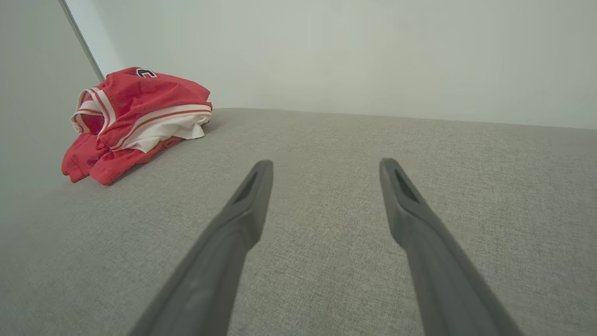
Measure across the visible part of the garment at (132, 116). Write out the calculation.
Real size: about 22.2 cm
Endpoints: (67, 150), (197, 84)
Size in the image = sqrt((197 - 67)^2 + (150 - 84)^2) = 146 px
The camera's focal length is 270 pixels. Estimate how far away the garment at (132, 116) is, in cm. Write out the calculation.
Distance = focal length * real size / size in the image = 270 * 22.2 / 146 = 41.1 cm
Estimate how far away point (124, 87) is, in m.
0.379
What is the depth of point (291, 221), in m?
0.242
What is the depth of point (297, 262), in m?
0.207
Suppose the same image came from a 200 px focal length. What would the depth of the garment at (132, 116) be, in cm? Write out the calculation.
Distance = focal length * real size / size in the image = 200 * 22.2 / 146 = 30.4 cm
